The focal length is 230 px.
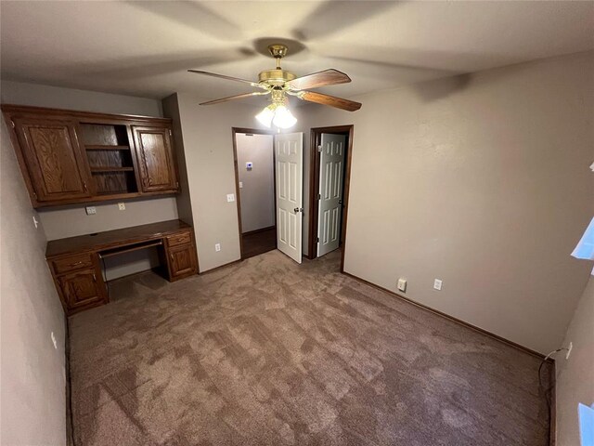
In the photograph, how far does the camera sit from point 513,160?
1860 millimetres

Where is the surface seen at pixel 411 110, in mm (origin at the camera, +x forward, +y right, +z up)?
(2324, 1143, 1125)

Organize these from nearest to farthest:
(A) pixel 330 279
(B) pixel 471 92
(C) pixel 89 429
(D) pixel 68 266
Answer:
1. (C) pixel 89 429
2. (B) pixel 471 92
3. (D) pixel 68 266
4. (A) pixel 330 279

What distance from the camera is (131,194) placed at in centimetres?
286

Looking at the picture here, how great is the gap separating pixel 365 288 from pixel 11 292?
3.04 meters

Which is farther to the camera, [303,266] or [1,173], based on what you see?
[303,266]

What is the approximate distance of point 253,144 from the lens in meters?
4.71

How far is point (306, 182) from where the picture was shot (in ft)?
11.7

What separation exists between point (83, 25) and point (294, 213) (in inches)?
110

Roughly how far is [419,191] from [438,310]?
1.31 metres

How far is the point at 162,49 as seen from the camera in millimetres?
1560

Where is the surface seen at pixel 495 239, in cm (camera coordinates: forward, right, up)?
(205, 175, -14)

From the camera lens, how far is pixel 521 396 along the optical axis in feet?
5.55

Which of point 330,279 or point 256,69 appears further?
point 330,279

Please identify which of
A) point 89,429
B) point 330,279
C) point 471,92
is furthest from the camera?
point 330,279

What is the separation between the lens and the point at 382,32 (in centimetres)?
132

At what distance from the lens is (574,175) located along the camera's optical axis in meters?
1.65

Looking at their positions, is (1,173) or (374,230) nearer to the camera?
(1,173)

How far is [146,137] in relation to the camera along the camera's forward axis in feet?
9.20

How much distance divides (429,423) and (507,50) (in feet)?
8.13

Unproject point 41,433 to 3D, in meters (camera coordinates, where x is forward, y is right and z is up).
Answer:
(1.12, -1.23, -1.01)

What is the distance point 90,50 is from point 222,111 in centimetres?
161

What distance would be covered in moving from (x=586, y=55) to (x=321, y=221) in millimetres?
2904
